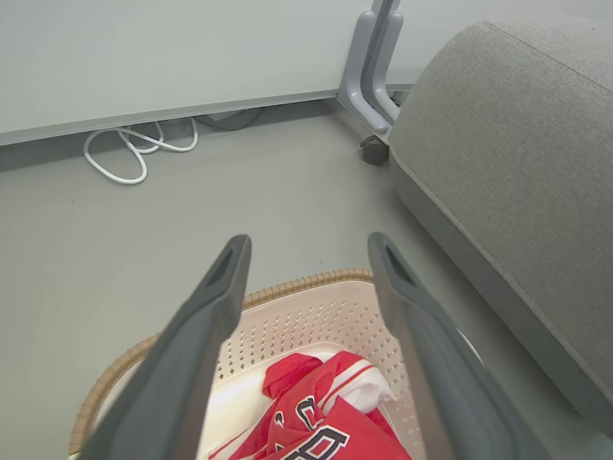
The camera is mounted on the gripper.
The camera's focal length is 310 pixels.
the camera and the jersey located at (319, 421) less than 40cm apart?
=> yep
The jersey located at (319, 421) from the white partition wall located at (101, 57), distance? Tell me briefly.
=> My estimate is 53.7cm.
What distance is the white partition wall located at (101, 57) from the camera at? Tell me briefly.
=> It's about 43.5cm away.
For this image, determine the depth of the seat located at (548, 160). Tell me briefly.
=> Approximately 30.6cm.
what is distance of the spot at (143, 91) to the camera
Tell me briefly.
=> Roughly 50.0cm.
